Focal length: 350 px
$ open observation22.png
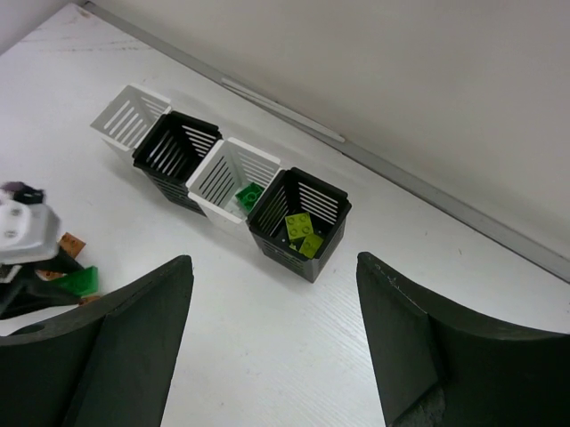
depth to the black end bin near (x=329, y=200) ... 15.3 inches
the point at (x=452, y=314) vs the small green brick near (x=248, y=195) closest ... the point at (x=452, y=314)
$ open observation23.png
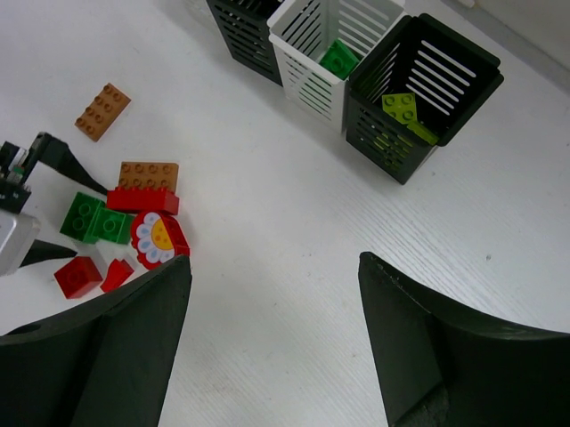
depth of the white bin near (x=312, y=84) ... 11.8 inches
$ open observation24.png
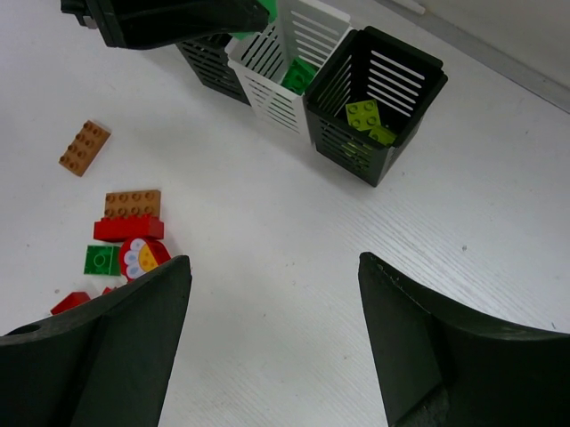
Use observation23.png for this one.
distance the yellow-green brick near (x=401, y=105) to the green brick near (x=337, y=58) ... 3.0 inches
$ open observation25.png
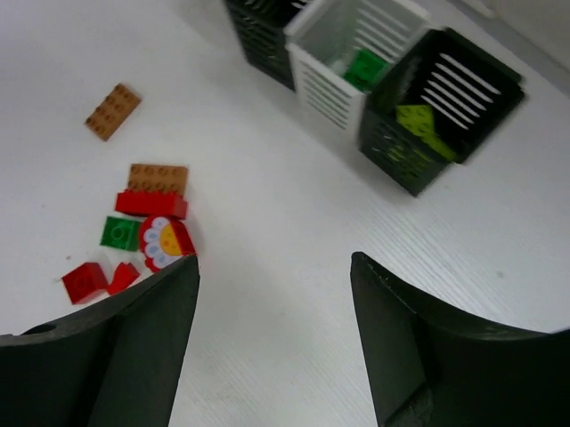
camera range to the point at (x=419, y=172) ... 11.2 inches
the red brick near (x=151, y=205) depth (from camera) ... 13.5 inches
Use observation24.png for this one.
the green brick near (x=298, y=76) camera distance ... 13.9 inches
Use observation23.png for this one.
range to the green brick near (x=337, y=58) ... 13.0 inches
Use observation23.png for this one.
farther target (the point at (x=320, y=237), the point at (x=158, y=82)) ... the point at (x=158, y=82)
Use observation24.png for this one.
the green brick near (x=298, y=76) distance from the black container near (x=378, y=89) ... 3.2 inches
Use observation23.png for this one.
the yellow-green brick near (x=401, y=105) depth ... 13.2 inches
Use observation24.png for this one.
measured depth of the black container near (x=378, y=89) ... 13.4 inches
